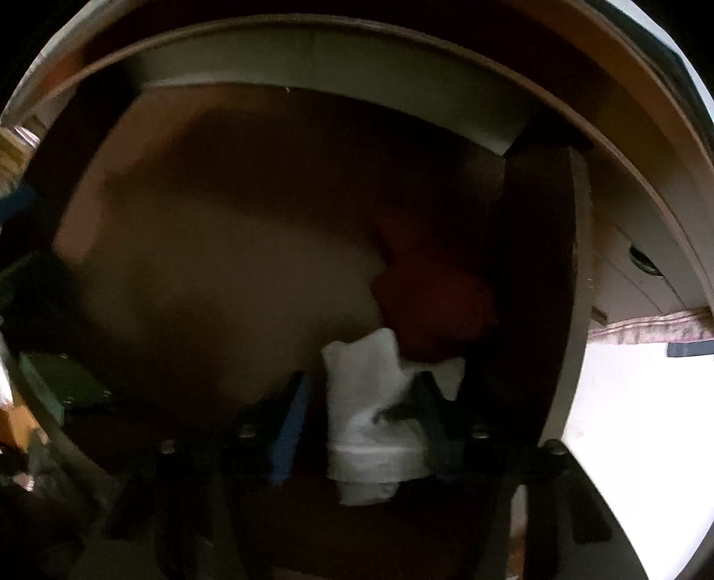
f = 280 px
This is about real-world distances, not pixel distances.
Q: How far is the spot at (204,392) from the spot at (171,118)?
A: About 22.6 centimetres apart.
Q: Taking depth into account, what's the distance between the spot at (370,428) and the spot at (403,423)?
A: Straight line: 1.3 centimetres.
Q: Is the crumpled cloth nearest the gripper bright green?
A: No, it's white.
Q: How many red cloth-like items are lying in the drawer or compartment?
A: There is one red item.
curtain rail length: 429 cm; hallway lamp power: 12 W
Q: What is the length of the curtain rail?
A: The curtain rail is 429 cm long.
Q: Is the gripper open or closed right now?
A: It looks open.
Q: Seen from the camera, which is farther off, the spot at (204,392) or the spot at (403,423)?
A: It would be the spot at (204,392).
